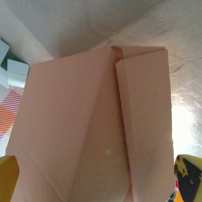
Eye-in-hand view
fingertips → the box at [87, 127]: 31mm
